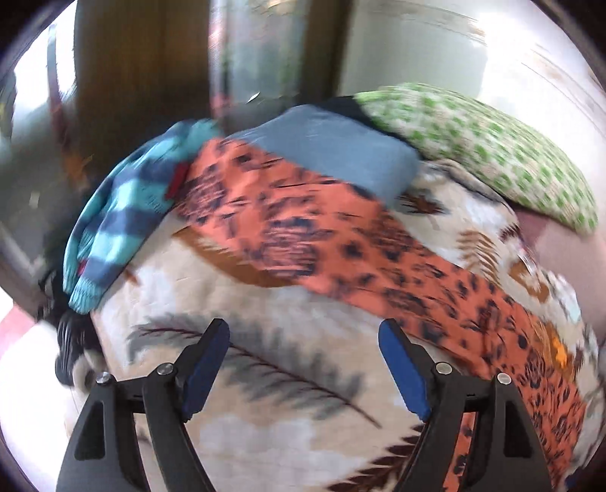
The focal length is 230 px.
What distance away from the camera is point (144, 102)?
0.421 metres

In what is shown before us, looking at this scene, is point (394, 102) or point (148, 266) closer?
point (148, 266)

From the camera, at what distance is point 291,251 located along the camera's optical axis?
0.213m

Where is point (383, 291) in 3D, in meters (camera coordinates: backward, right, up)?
(-0.205, 0.075, -0.029)

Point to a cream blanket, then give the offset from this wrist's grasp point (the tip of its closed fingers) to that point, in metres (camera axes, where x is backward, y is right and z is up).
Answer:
[264,397], offset (-0.032, -0.030, -0.076)

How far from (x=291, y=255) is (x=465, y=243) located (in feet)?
0.993

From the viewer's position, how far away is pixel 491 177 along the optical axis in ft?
1.153

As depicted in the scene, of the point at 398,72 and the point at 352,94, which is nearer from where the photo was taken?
the point at 398,72

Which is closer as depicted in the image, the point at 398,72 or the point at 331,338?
the point at 331,338

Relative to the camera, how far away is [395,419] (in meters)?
0.155

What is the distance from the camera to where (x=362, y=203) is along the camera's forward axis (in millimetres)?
243

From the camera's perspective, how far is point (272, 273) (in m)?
0.233

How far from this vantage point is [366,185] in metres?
0.268

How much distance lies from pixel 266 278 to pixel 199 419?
0.491ft

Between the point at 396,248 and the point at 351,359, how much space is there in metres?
0.136

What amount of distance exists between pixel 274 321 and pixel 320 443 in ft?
0.383

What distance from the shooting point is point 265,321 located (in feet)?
0.666

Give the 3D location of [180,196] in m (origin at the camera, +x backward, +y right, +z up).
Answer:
(-0.264, -0.159, 0.083)

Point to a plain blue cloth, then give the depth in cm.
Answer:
(333,151), 30.4 cm

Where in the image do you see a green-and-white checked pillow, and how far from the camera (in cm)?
(484, 151), 32.6 cm
